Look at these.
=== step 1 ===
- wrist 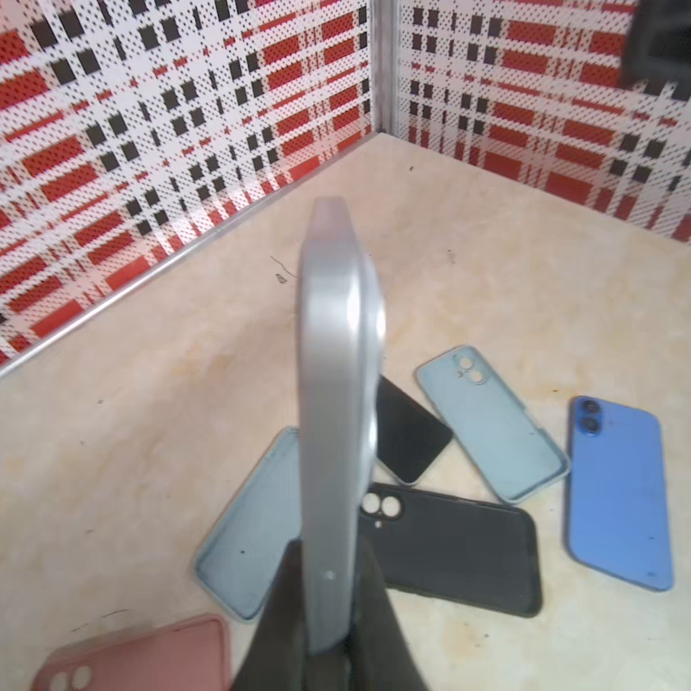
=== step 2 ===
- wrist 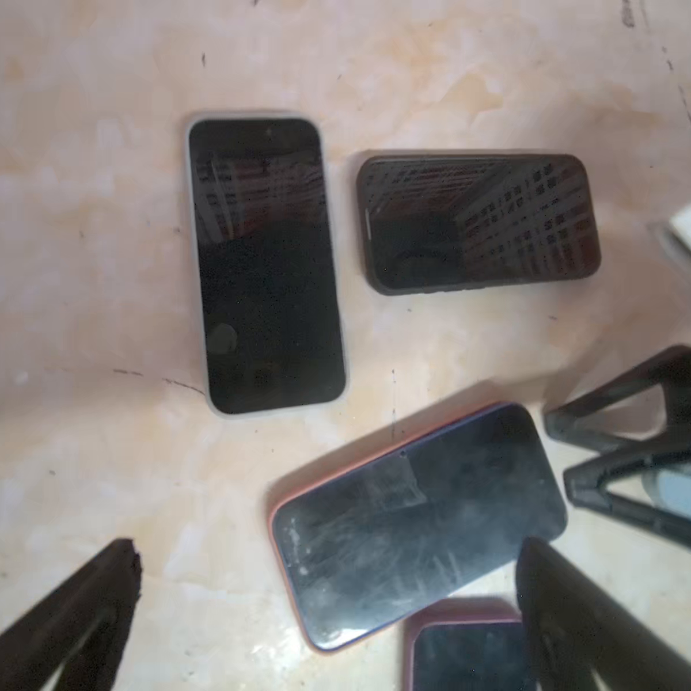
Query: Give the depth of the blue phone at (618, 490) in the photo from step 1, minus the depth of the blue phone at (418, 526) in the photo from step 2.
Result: 126 millimetres
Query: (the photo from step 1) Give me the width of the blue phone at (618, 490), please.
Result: Around 83 millimetres
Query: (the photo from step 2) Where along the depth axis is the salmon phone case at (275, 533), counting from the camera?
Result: Around 194 millimetres
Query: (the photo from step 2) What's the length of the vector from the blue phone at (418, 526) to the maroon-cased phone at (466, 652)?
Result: Around 67 millimetres
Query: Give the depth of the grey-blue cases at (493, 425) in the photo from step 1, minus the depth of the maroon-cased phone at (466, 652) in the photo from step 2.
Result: 174 millimetres
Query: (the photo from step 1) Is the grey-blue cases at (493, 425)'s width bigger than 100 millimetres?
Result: Nope
